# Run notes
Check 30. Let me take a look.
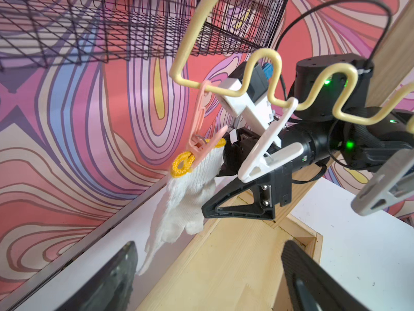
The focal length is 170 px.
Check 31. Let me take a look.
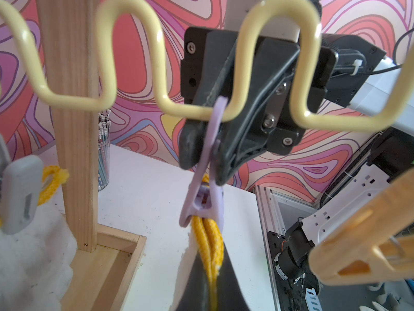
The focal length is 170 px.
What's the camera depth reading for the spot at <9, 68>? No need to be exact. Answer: 406 millimeters
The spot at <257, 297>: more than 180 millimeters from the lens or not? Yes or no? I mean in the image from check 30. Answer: Yes
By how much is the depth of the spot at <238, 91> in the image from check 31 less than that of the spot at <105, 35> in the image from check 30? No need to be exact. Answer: 183 millimeters
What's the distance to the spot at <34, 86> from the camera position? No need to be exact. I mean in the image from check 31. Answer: 78 millimeters
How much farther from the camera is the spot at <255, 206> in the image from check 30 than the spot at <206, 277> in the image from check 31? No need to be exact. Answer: 137 millimeters
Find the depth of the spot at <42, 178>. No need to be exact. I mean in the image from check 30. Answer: 269 millimeters
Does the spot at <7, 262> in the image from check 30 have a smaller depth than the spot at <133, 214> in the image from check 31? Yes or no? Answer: Yes
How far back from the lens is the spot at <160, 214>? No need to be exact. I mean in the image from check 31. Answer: 486 millimeters
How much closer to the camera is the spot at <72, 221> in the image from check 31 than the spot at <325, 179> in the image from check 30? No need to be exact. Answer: 344 millimeters
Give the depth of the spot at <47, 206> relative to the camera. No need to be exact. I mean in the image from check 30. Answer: 293 millimeters
